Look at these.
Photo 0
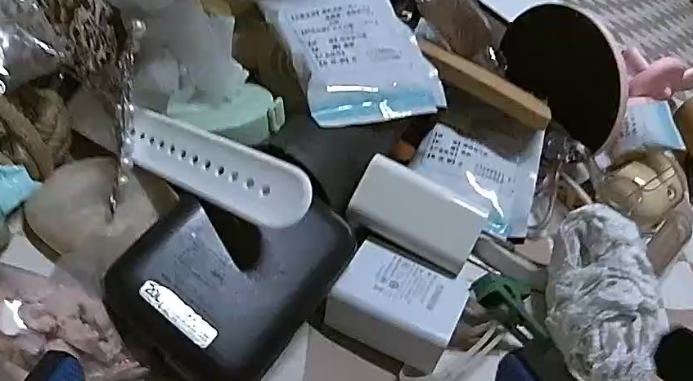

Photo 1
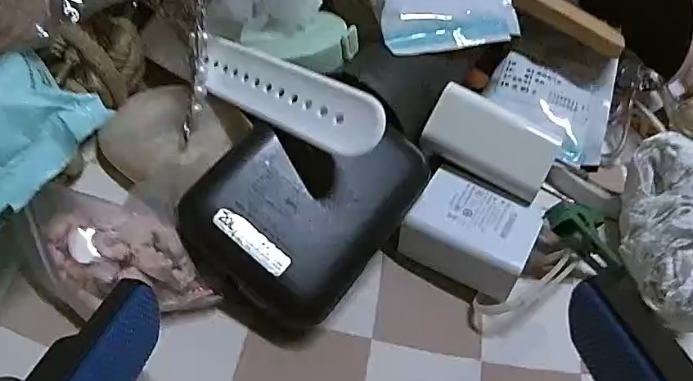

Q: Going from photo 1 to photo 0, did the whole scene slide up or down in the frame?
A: Down.
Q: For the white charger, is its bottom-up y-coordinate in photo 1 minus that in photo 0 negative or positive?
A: Positive.
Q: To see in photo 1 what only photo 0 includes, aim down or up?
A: Up.
